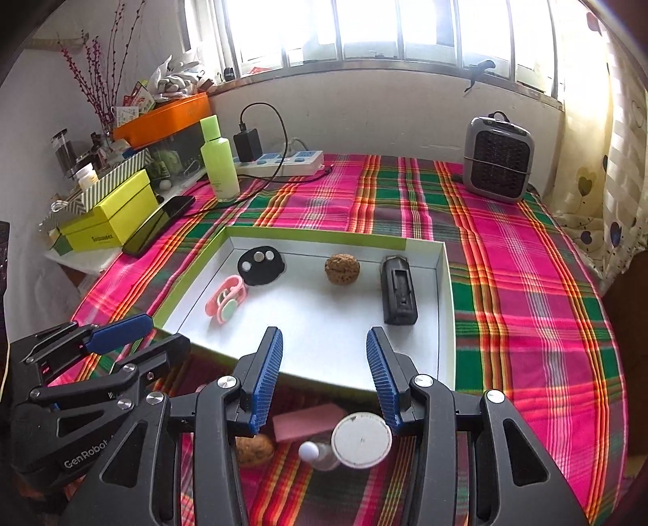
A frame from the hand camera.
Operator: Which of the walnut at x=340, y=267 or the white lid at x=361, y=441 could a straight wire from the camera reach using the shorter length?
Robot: The white lid.
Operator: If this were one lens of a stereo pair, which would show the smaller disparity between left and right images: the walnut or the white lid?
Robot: The walnut.
